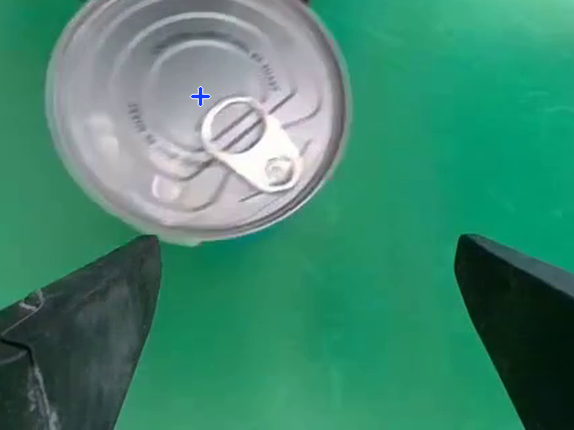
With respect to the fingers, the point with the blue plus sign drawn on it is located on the left.
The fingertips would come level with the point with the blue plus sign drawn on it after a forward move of 36 mm.
